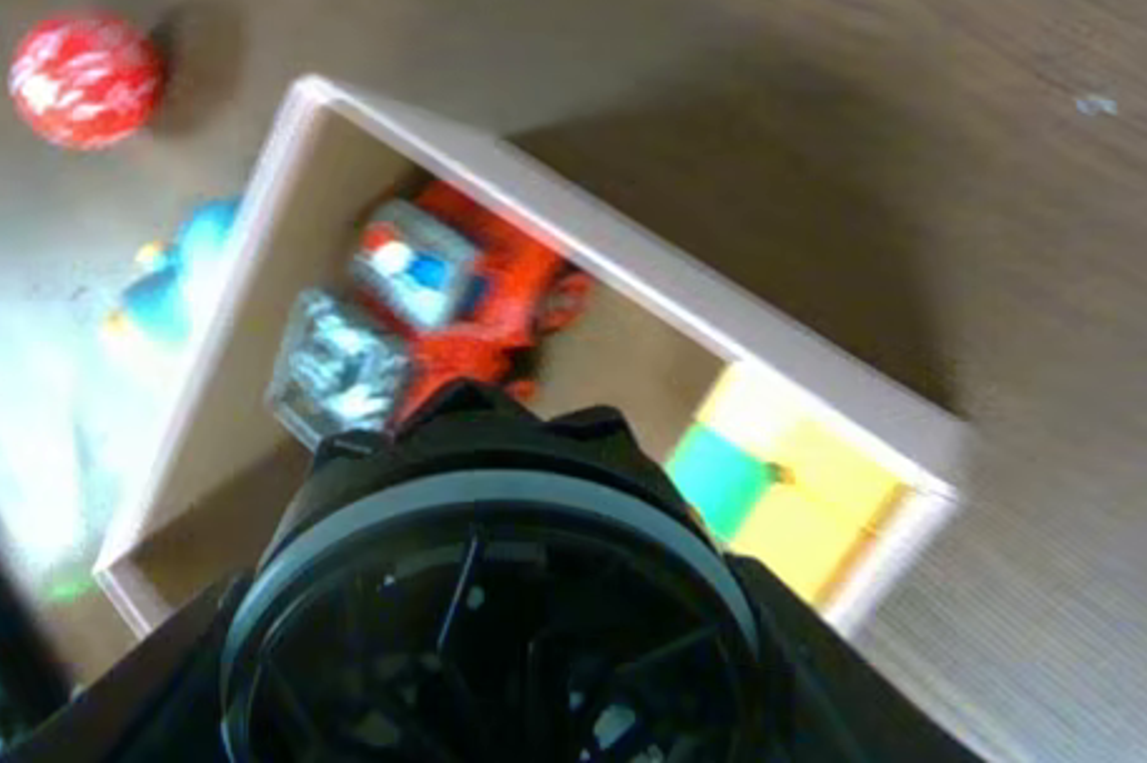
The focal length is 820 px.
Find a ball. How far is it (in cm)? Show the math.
Pixel: (86, 69)
Opposite edges: (11, 82), (161, 82)
Size in the image = 161 - 11 = 150 px
Physical size: about 6.8 cm
Distance from the camera = focal length * physical size / size in the image = 820 * 6.8 / 150 = 37.2 cm
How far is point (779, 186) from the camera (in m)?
0.258
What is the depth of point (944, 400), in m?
0.232
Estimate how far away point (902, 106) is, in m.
0.239
